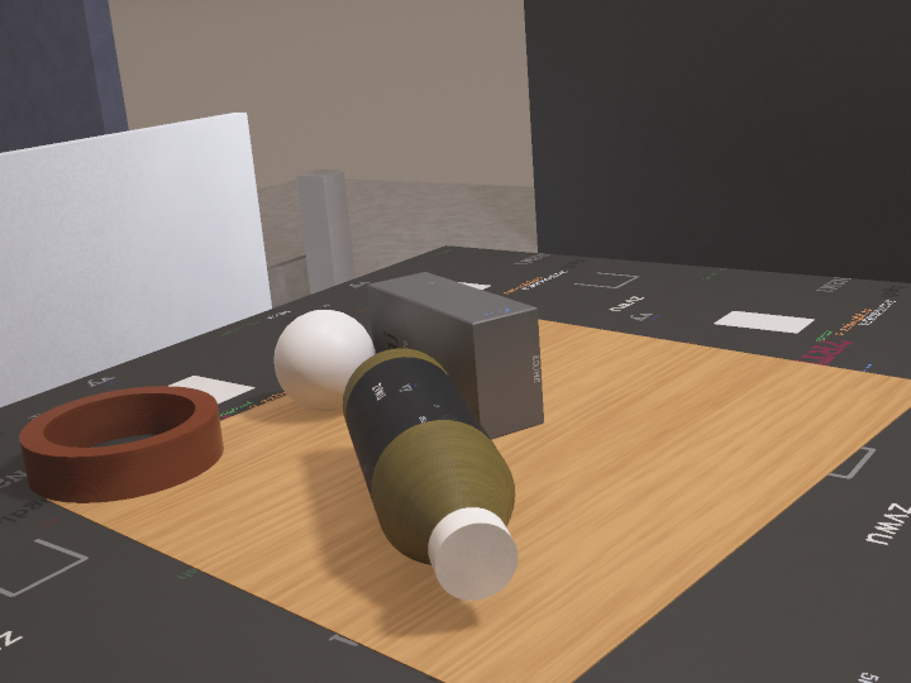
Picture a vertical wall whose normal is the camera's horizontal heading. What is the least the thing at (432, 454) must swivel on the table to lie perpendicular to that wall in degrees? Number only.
11
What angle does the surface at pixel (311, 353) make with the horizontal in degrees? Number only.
64
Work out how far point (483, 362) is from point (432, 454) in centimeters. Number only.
14
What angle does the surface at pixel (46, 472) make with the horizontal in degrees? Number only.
90
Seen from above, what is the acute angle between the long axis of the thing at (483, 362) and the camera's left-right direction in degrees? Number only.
58
